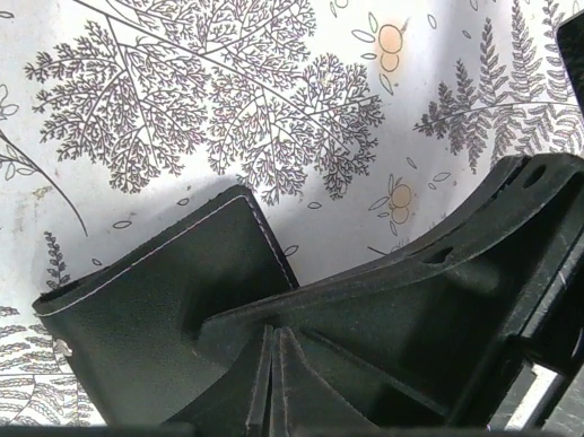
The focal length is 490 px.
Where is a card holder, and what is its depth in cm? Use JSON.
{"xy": [150, 299], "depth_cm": 16.0}
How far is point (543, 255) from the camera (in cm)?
12.5
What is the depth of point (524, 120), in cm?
21.9
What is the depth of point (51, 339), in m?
0.158
